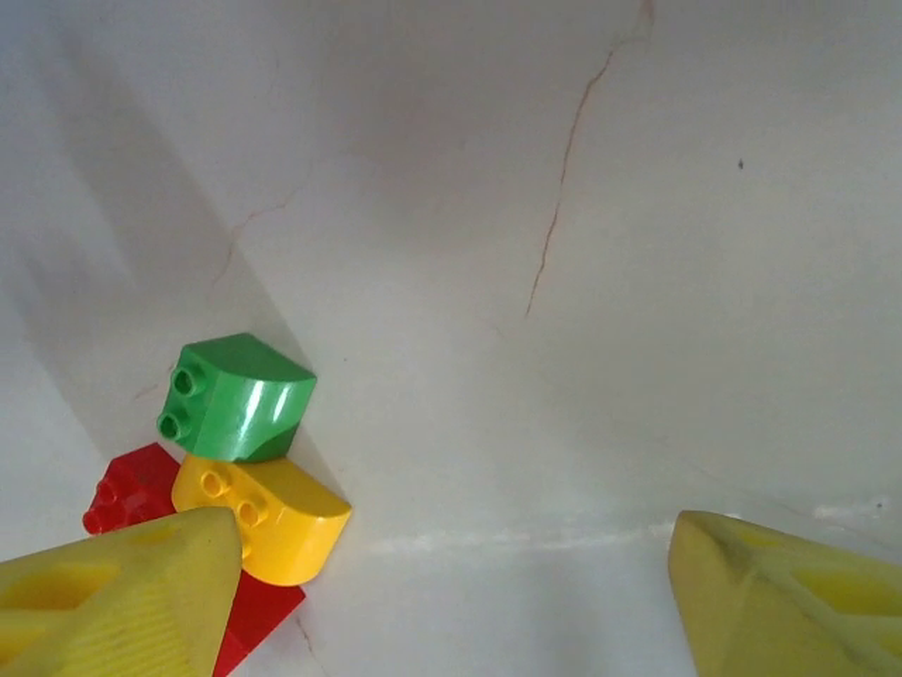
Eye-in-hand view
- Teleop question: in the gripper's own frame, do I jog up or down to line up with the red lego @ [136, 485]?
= down
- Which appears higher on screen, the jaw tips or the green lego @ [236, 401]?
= the green lego @ [236, 401]
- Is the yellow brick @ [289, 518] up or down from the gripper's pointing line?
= down
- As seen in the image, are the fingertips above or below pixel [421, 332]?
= below
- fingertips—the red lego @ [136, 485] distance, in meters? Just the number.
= 0.155
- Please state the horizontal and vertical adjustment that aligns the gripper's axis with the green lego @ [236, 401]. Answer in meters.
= 0.068 left / 0.022 down
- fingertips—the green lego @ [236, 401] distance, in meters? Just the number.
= 0.102
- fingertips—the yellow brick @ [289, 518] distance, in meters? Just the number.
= 0.100
